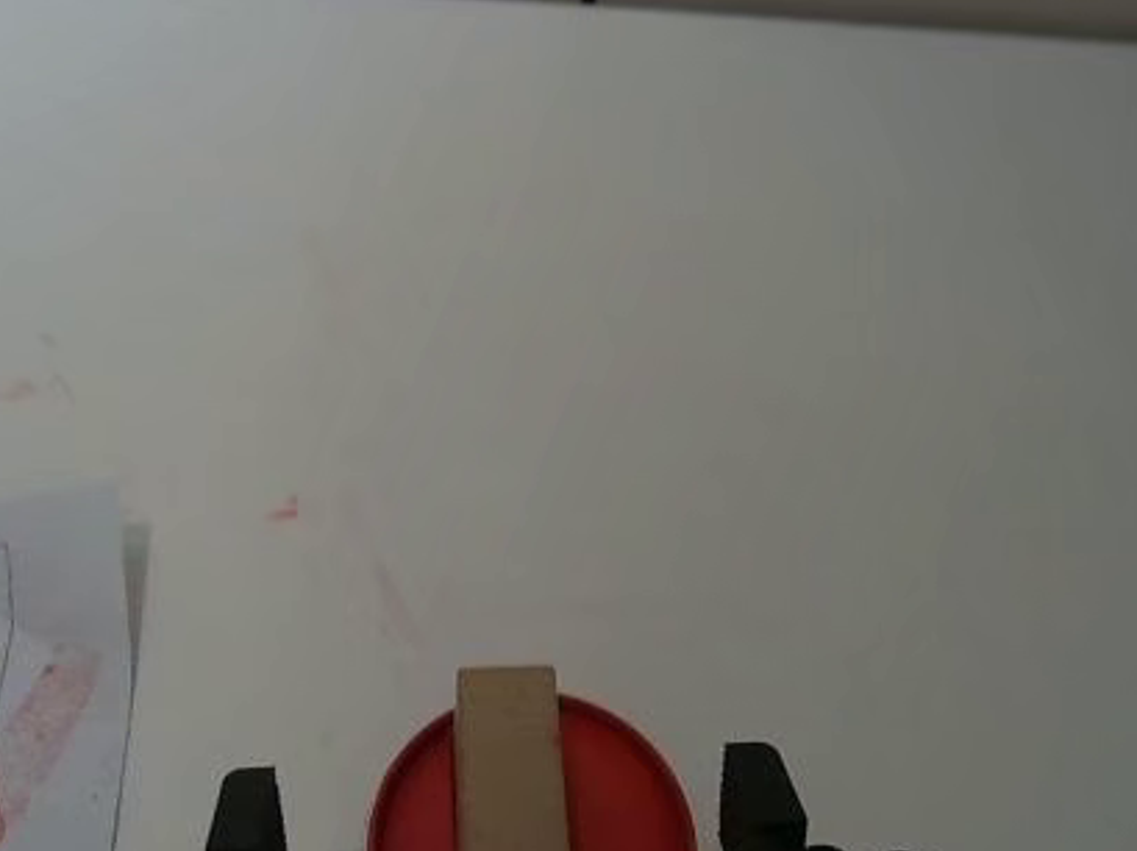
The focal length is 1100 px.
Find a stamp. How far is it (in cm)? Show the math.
Pixel: (515, 807)
Endpoints: (456, 815), (567, 810)
Span in the image = √((567 − 456)² + (815 − 810)²) = 111 px
True span ≈ 2.1 cm
Distance = focal length × true span ÷ span in the image = 1100 × 2.1 ÷ 111 = 20.8 cm
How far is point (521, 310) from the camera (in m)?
0.306
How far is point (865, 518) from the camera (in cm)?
27.7
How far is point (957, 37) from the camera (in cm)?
38.1
